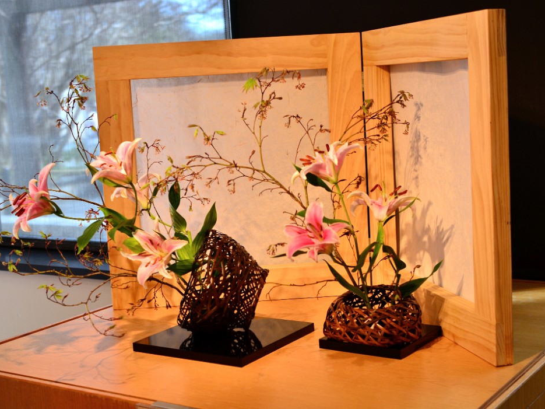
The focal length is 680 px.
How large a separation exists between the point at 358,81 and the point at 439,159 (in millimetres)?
271

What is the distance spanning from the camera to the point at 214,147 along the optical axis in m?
1.34

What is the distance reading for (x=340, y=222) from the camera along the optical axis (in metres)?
1.08

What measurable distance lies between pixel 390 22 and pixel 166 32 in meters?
0.75

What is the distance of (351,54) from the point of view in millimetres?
1292

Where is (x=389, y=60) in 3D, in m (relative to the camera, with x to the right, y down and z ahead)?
(0.21, -0.25, 1.20)

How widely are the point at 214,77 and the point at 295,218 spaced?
0.35 m

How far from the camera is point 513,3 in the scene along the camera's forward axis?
1440mm

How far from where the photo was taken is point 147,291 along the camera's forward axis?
1.37 meters

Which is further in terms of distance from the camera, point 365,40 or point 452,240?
point 365,40

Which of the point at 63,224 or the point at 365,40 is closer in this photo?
the point at 365,40

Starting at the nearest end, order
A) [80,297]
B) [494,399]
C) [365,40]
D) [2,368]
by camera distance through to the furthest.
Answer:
[494,399], [2,368], [365,40], [80,297]

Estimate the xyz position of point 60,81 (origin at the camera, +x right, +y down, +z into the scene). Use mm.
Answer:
(-709, -412, 2264)

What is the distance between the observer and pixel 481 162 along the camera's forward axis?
96cm

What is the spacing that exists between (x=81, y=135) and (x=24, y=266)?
0.47 meters

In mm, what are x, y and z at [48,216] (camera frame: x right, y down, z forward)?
(-790, 43, 2385)

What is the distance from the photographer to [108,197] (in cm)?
133

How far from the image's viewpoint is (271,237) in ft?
4.43

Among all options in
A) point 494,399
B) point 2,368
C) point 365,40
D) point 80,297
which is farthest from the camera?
point 80,297

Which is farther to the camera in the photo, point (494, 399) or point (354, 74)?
point (354, 74)

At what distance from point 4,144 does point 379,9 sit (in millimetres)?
1489

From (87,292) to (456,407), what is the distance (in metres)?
1.44

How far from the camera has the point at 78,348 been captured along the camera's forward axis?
1.16m
